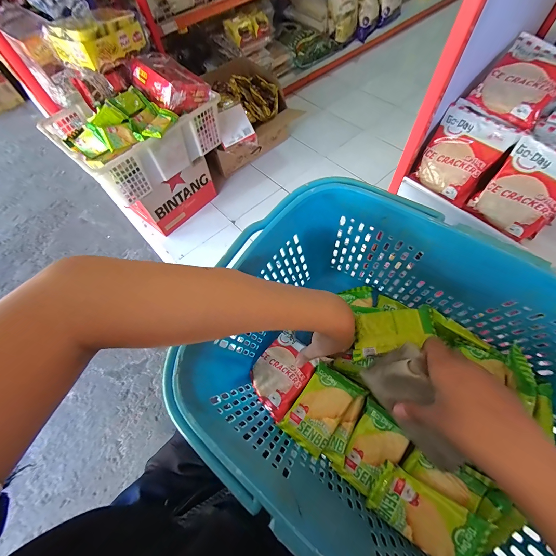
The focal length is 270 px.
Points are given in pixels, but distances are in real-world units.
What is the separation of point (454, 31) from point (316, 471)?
1.523ft

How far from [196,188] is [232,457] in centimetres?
113.3

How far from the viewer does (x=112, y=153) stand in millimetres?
776

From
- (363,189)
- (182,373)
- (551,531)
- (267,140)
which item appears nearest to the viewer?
(551,531)

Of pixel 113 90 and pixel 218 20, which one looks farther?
pixel 218 20

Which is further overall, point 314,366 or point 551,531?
point 314,366

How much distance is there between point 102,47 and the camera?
72.2 centimetres

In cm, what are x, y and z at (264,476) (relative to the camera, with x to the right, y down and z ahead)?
(-1.1, 15.9, 21.2)

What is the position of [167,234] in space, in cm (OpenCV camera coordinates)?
(-48.9, -19.4, 117.1)

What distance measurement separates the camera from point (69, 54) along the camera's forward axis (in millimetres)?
739

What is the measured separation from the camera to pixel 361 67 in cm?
170.7

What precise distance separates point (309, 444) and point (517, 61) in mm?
538

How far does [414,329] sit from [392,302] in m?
0.08

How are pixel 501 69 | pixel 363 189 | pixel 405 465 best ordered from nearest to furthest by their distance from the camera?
pixel 363 189, pixel 405 465, pixel 501 69

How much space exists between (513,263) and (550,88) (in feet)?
0.86

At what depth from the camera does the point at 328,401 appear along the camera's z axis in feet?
1.06

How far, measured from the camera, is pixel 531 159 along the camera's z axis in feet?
1.02

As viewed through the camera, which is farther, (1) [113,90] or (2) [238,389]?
(1) [113,90]

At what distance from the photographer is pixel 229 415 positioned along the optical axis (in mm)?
265

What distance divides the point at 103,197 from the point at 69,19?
0.81m

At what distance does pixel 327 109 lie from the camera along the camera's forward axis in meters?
1.67

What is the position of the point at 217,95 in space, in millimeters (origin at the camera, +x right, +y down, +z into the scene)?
(-201, -605, 880)

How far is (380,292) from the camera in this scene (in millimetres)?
406
